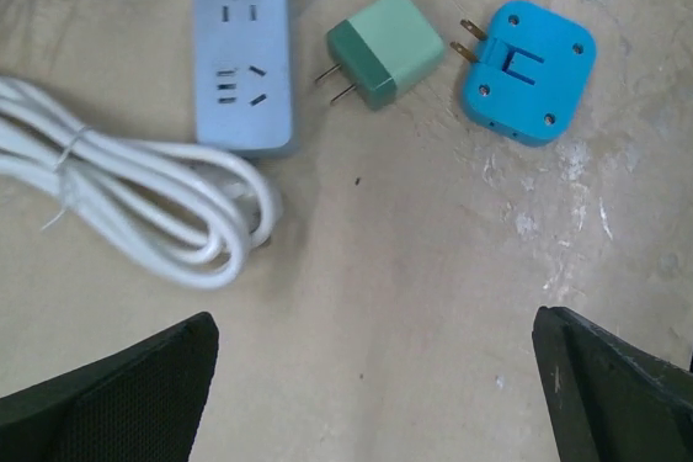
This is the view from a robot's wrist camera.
<question>An arrow in the image starts at the plug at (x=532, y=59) and ends at the power strip. Ignoring vertical movement, which way does it point, left or right?</question>
<answer>left</answer>
<question>If a tool must reach the plug from the side facing the power strip, is that left or right, from the camera's view?</question>
<answer>left</answer>
